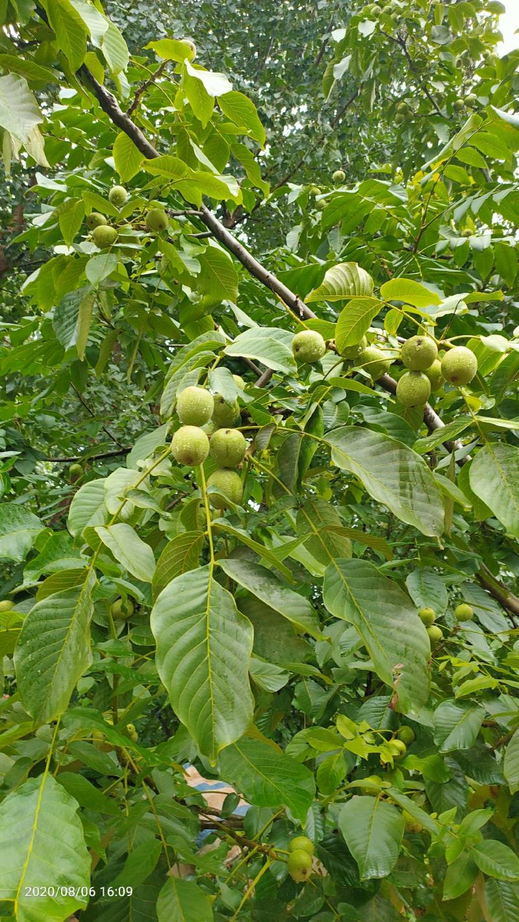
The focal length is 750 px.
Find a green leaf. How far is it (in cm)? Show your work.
Location: (205, 659)
Edges: (188, 574), (214, 760)
Size in the image = sqrt((214 - 188)^2 + (760 - 574)^2) = 188 px
Physical size: about 16.0 cm
Depth = focal length * physical size / size in the image = 750 * 16.0 / 188 = 63.8 cm
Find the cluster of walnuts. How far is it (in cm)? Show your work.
Location: (410, 356)
Edges: (292, 347), (473, 376)
Size in the image = sqrt((473 - 292)^2 + (376 - 347)^2) = 183 px
Physical size: about 20.8 cm
Depth = focal length * physical size / size in the image = 750 * 20.8 / 183 = 85.2 cm
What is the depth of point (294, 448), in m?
0.820
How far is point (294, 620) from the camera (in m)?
0.682
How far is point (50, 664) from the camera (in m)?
0.689
